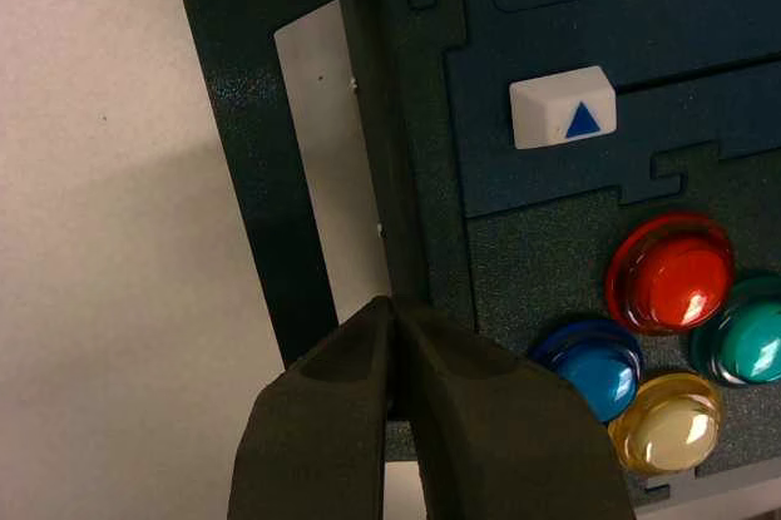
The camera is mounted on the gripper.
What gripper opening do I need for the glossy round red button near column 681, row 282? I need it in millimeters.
A gripper closing on the glossy round red button near column 681, row 282 needs an opening of about 30 millimeters.
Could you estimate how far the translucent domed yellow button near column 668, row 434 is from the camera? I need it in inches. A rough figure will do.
In this image, the depth of the translucent domed yellow button near column 668, row 434 is roughly 6 inches.
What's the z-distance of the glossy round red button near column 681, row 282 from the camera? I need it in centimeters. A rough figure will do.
Relative to the camera, the glossy round red button near column 681, row 282 sits at a depth of 12 centimeters.
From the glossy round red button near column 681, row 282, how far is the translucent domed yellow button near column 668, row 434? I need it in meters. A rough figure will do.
The distance from the glossy round red button near column 681, row 282 to the translucent domed yellow button near column 668, row 434 is 0.05 meters.
